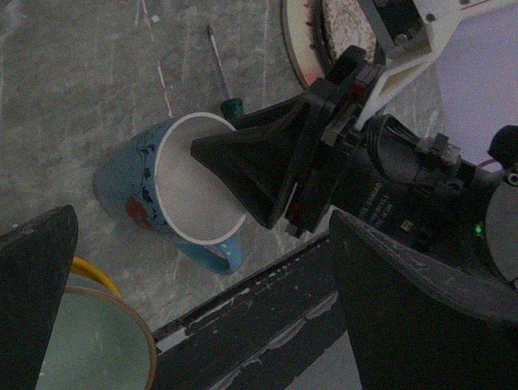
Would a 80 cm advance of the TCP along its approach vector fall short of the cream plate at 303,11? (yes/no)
No
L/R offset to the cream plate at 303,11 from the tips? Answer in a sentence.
To line the gripper up with the cream plate at 303,11, it needs to move 10.1 cm right.
